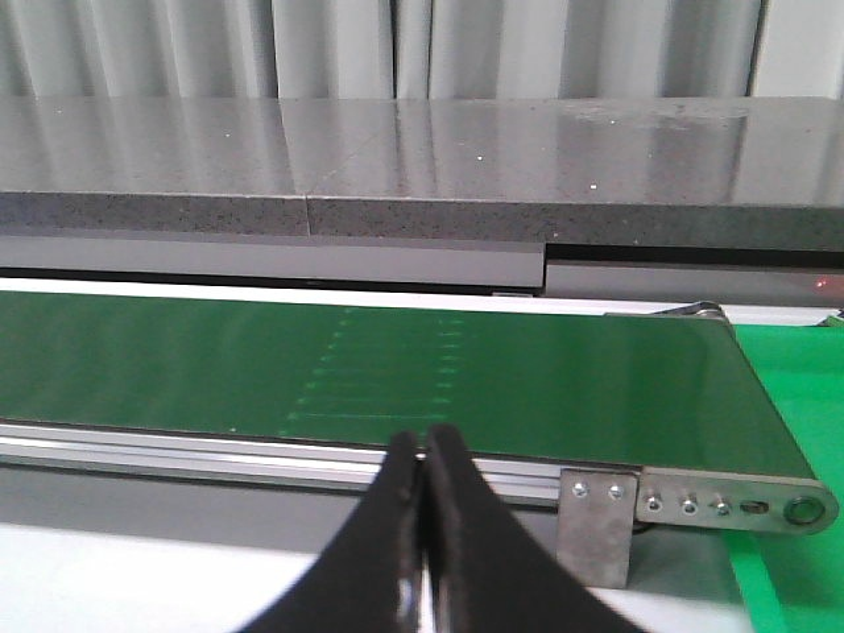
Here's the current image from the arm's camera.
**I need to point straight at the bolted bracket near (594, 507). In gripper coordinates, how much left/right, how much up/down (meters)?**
Right 0.077 m and down 0.123 m

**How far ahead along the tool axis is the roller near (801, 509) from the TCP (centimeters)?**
13.7 cm

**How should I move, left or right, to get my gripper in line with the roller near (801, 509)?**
Right

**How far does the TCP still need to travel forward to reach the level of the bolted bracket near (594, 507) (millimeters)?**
151 mm

